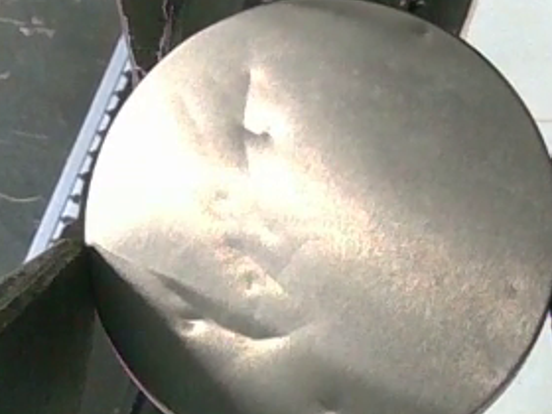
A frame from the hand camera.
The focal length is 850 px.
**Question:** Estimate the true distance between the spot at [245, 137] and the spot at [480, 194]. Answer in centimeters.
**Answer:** 4.1 cm

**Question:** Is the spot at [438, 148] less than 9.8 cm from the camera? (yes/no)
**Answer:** No

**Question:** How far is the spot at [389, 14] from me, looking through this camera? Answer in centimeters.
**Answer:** 14.8 cm

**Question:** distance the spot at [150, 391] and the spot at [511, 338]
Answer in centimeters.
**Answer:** 5.9 cm

